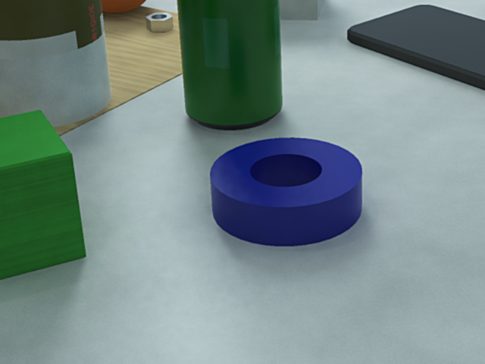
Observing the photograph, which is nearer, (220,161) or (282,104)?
(220,161)

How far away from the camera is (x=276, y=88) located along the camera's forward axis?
52.3 centimetres

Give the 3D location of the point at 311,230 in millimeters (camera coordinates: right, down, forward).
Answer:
(29, 20, 416)

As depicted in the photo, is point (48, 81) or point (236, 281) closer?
point (236, 281)

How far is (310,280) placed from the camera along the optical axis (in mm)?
394

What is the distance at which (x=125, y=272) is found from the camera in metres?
0.405

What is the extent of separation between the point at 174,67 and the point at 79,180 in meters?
0.150

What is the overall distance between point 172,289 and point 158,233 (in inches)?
1.77

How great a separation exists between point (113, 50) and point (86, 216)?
0.215m

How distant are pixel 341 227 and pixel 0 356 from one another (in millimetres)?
151

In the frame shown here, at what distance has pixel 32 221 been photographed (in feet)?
1.308

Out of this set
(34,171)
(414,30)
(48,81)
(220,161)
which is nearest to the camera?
(34,171)

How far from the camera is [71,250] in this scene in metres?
0.412

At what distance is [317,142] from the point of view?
462 mm

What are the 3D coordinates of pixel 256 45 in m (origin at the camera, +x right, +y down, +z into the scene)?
(0.007, -0.069, 0.501)

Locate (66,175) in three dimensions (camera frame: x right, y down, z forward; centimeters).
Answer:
(-7.0, -0.3, 39.7)

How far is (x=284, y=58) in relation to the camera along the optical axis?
614mm

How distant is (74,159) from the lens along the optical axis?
50.1cm

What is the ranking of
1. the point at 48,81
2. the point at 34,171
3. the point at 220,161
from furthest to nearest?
the point at 48,81
the point at 220,161
the point at 34,171

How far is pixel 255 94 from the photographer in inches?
20.17

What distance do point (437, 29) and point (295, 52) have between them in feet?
0.298
